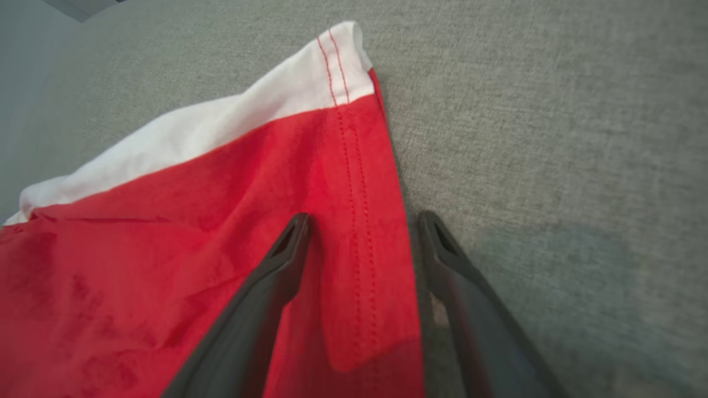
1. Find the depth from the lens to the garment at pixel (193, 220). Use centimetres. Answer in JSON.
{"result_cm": 13.1}
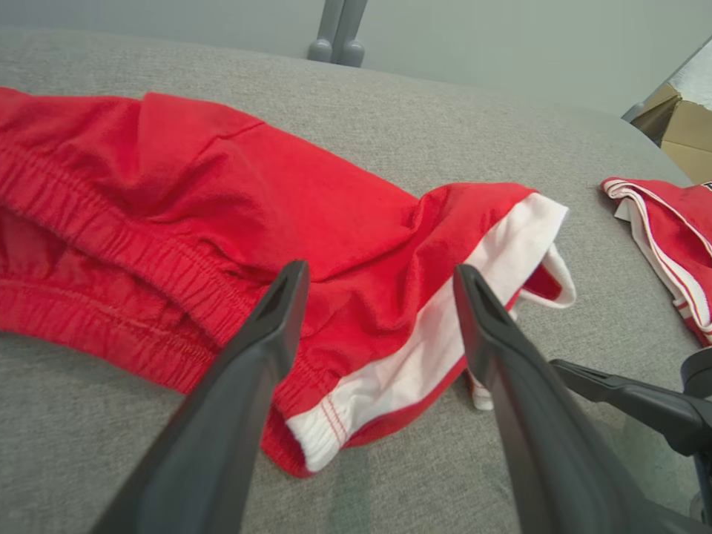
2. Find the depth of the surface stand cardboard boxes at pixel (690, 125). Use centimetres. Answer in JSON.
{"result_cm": 96.7}
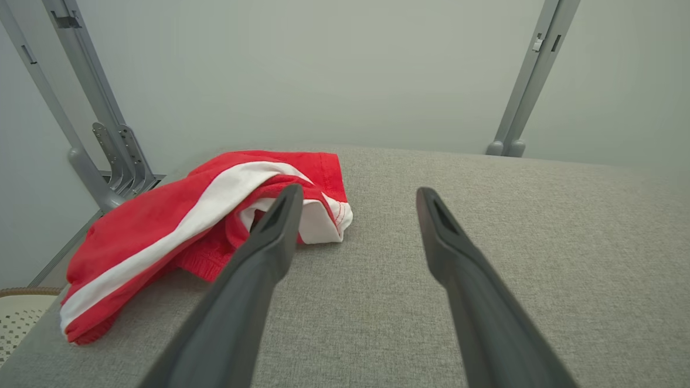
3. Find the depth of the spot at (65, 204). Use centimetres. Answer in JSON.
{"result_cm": 57.4}
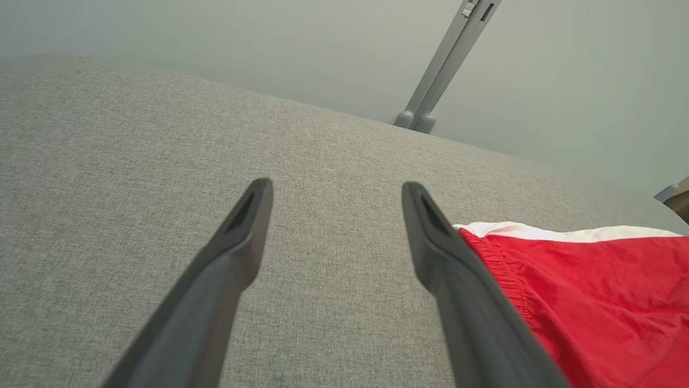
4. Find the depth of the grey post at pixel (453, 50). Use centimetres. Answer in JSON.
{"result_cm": 60.0}
